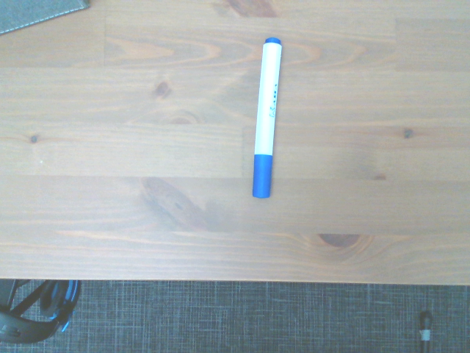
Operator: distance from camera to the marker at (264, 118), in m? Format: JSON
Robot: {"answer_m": 0.359}
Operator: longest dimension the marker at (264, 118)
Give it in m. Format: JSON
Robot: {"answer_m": 0.130}
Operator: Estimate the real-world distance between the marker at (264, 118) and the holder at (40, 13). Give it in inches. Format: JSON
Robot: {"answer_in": 8.0}
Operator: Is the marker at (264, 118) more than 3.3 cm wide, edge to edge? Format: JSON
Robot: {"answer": false}
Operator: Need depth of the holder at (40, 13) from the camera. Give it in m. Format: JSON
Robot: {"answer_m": 0.370}
